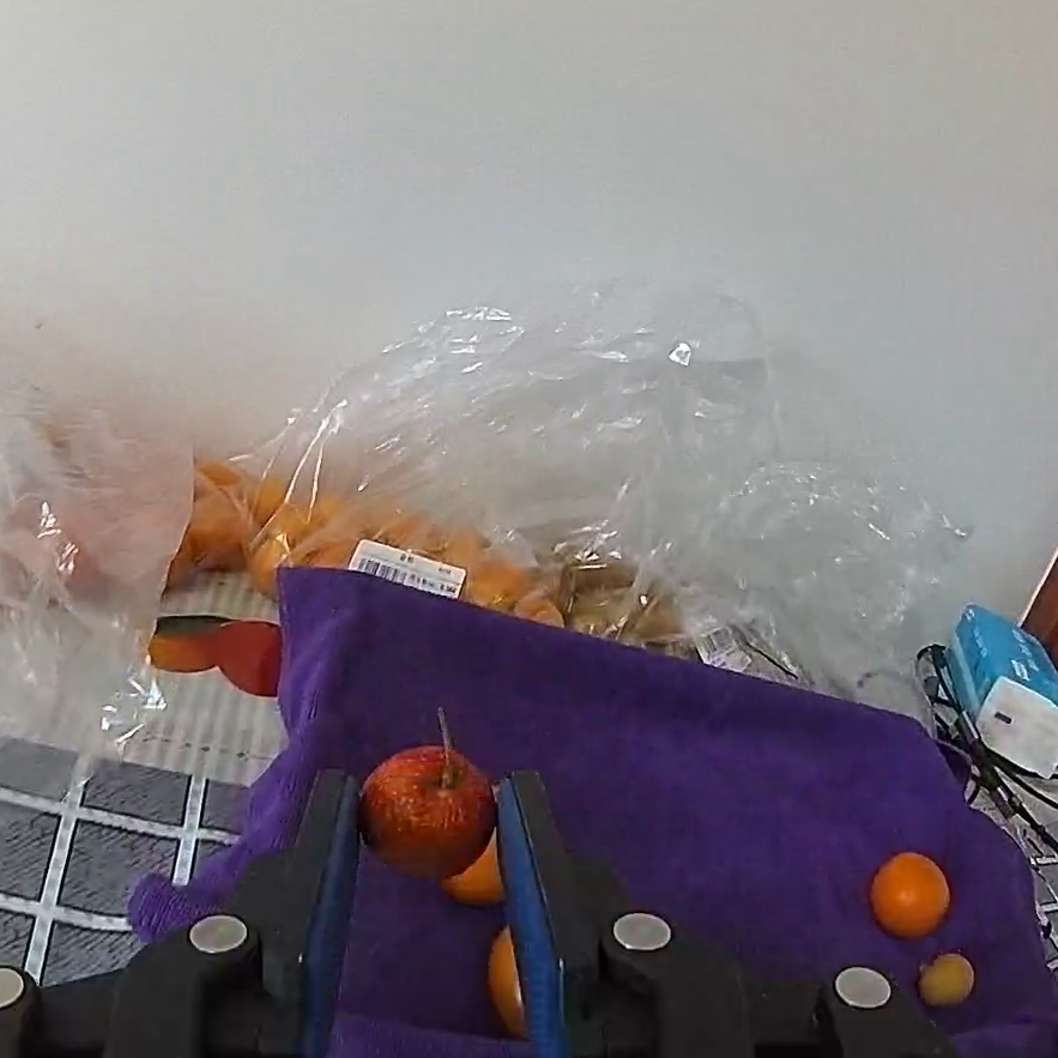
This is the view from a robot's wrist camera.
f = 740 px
distance from camera to the purple towel: 32 cm
the small red apple width across: 2 cm
